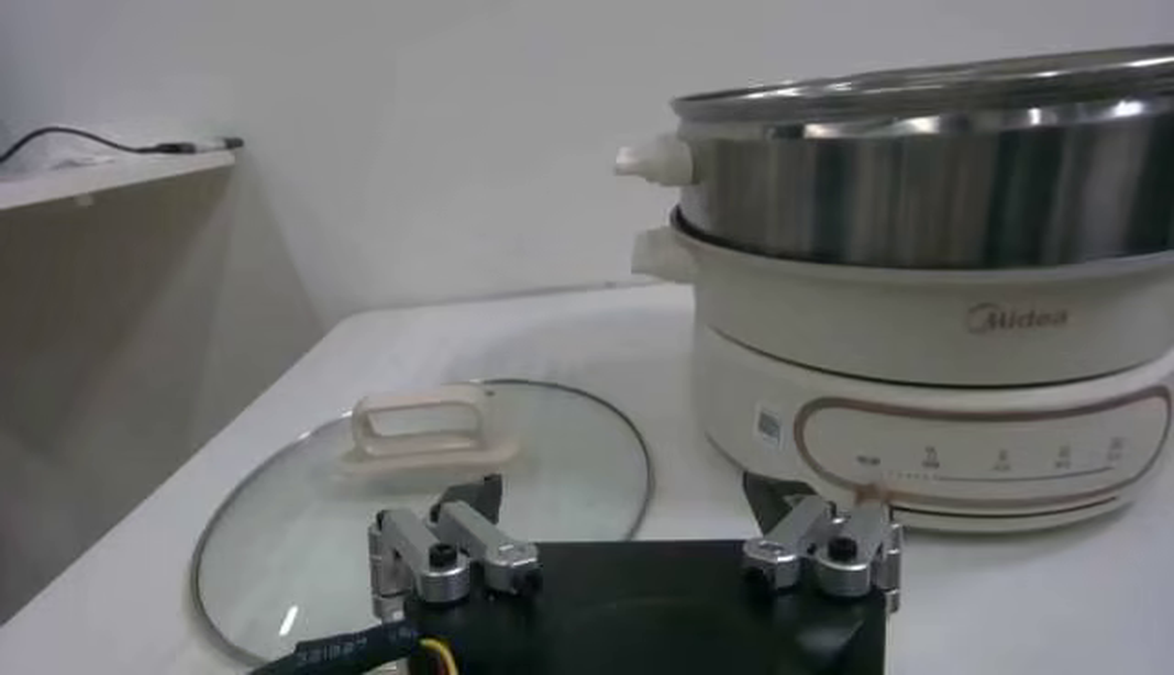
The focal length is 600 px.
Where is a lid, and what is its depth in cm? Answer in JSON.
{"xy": [279, 564], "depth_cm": 34.2}
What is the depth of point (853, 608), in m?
0.141
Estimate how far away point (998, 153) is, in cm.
22.9
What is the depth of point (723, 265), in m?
0.329
